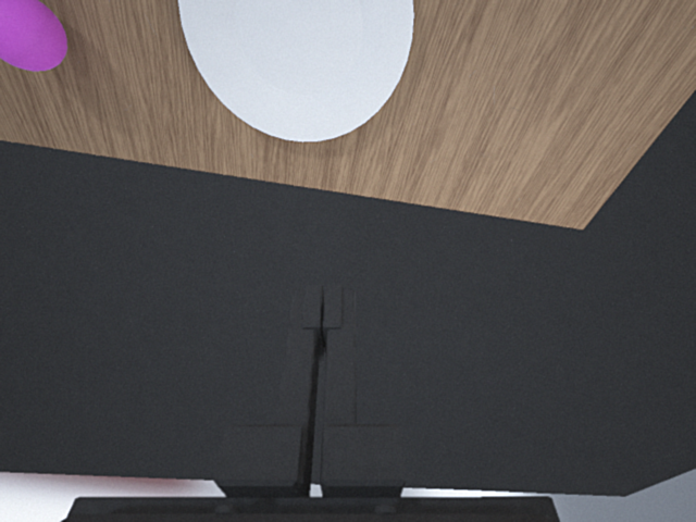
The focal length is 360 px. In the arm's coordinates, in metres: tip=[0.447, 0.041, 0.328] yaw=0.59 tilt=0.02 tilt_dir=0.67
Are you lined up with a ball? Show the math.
Ball: at (30, 35)
Going straight down, the gripper lands at: (334, 75)
Error right in the picture ≈ -0.235 m
Error up in the picture ≈ 0.047 m
Picture right, in the arm's axes = (cos(yaw), sin(yaw)) = (cos(0.59), sin(0.59)) = (0.831, 0.556)
Picture up, in the arm's axes = (-sin(yaw), cos(yaw)) = (-0.556, 0.831)
Move = error right × picture right + error up × picture up = -0.235 × (0.831, 0.556) + 0.047 × (-0.556, 0.831) = (-0.221, -0.092) m
Target = tip + move = (0.447, 0.041) + (-0.221, -0.092) = (0.226, -0.051) m
Distance to move = √((-0.221)² + (-0.092)²) = 0.239 m
Lined up (within 0.02 m)? 0.239 ≥ 0.02, so no
